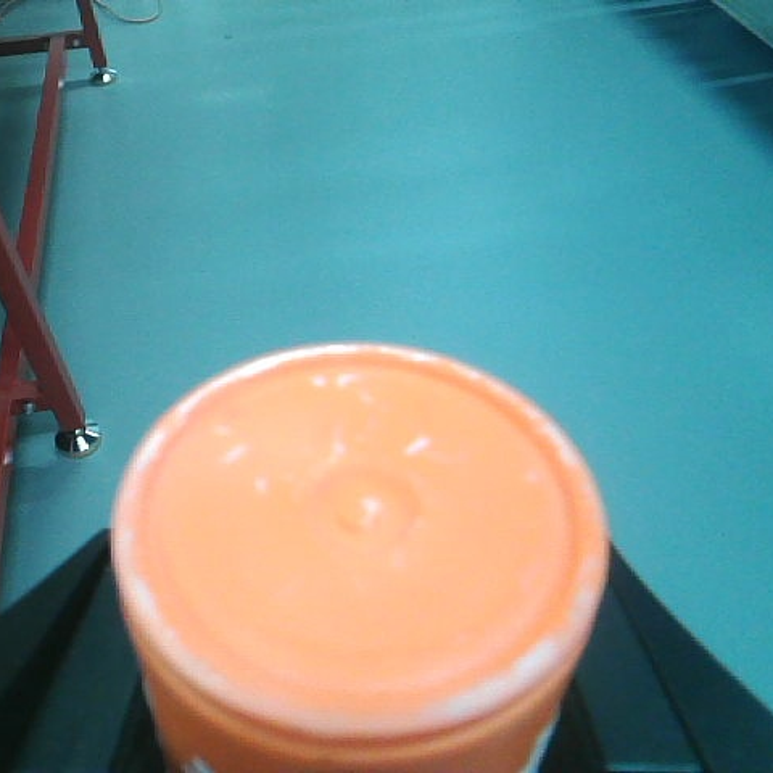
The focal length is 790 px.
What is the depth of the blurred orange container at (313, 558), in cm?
8.5
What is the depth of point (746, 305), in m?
1.609
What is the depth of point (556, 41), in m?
2.517
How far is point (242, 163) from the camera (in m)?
2.063
